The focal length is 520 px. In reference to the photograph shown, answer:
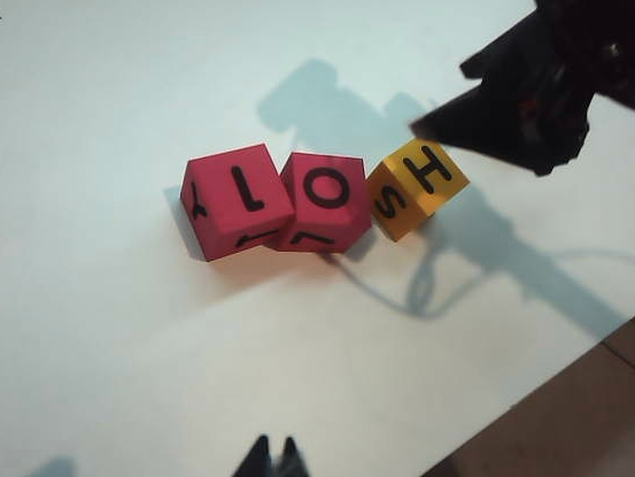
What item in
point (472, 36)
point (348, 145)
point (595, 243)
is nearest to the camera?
point (348, 145)

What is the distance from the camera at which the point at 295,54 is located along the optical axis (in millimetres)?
431

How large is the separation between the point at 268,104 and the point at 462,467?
1.00m

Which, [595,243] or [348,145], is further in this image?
[595,243]

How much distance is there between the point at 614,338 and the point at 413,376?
4.247ft

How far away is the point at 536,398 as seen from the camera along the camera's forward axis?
1252 mm

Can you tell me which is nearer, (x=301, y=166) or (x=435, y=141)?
(x=435, y=141)

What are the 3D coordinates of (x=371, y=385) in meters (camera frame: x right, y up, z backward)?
(0.036, -0.099, -0.348)

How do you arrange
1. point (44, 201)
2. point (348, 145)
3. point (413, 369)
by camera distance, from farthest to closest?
point (348, 145) → point (413, 369) → point (44, 201)

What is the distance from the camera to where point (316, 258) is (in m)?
0.37

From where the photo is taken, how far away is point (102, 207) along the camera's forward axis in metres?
0.34

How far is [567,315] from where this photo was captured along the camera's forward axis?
42.2 cm

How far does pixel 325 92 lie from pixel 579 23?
22.2 cm

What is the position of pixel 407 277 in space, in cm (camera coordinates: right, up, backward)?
(6.7, -2.9, -38.7)

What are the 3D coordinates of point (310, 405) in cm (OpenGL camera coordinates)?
(-0.4, -10.6, -33.0)

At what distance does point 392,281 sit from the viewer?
1.253 ft

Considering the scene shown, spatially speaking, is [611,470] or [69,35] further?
[611,470]

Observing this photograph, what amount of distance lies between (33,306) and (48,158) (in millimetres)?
96

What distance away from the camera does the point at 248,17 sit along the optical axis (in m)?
0.43

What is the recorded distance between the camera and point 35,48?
36.1 cm

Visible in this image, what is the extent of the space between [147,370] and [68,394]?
0.04 m

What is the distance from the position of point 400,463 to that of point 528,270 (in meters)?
0.19

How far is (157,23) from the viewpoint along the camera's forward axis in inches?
15.72
